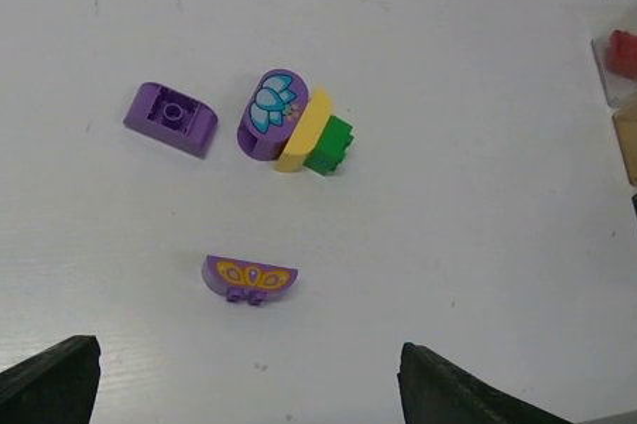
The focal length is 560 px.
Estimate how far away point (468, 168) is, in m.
0.469
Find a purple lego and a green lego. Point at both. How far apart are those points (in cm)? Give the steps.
Purple lego: at (175, 119), depth ≈ 39.4 cm
Green lego: at (329, 151), depth ≈ 40.8 cm
Gap across the image ≈ 11.3 cm
Depth gap = 40.8 − 39.4 = 1.4 cm
Straight-line distance = √(gap across the image² + depth gap²) = √(11.3² + 1.4²) = 11.4 cm
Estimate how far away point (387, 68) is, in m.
0.472
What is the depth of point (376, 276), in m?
0.427
